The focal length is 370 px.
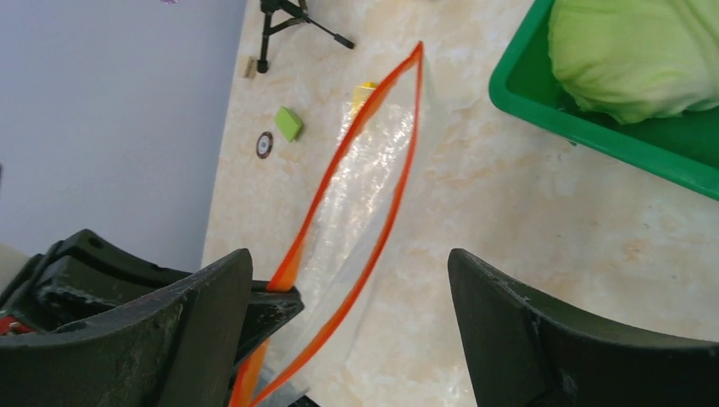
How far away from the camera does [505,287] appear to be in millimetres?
100

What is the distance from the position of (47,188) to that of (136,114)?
6.48 inches

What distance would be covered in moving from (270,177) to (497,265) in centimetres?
33.6

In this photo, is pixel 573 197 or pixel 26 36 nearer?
pixel 573 197

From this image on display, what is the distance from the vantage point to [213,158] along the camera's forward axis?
0.679 metres

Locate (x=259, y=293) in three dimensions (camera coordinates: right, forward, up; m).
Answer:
(-0.057, 0.206, -0.049)

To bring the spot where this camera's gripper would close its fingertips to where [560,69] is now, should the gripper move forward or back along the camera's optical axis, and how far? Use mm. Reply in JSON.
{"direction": "forward", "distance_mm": 47}

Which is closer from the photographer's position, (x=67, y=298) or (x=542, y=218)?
(x=67, y=298)

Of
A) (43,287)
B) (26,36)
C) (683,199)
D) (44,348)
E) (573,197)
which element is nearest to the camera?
(44,348)

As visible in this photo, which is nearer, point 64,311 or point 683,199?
point 64,311

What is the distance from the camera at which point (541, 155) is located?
10.28 inches

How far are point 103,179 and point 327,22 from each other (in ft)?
1.374

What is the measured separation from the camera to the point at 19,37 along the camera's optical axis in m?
0.486

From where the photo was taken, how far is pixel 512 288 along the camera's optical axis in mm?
100

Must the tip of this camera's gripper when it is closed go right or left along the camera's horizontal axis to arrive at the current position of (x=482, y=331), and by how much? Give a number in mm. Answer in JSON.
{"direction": "right", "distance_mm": 41}

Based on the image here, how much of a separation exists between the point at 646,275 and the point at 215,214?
568 mm

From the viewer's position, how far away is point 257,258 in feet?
1.640

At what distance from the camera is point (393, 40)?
14.84 inches

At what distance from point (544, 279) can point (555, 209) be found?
0.160 ft

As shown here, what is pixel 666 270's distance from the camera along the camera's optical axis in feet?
0.673

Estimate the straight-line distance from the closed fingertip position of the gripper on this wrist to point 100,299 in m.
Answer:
0.109

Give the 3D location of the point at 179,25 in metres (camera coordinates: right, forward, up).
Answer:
(-0.308, 0.620, 0.309)

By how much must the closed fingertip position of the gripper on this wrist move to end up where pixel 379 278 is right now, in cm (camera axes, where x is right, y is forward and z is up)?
(2.3, 20.0, -4.8)

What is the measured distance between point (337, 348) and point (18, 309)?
28.1 centimetres

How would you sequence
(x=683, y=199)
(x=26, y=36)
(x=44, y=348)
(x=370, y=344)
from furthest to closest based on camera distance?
1. (x=26, y=36)
2. (x=370, y=344)
3. (x=683, y=199)
4. (x=44, y=348)

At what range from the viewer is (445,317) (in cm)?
29.6

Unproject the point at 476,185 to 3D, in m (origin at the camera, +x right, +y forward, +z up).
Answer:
(0.093, 0.293, 0.017)
